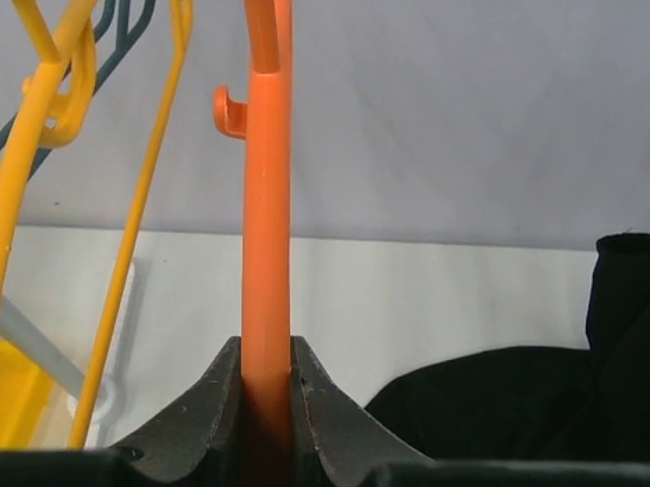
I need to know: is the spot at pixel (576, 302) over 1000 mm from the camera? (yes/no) No.
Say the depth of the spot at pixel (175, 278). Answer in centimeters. 68.9 cm or so.
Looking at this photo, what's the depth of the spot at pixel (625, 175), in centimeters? 60.5 cm or so.
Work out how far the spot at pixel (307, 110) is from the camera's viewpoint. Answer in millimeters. It's 561 mm away.
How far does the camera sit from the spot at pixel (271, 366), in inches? Its depth is about 4.3 in.
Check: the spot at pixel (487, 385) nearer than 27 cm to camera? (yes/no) No.
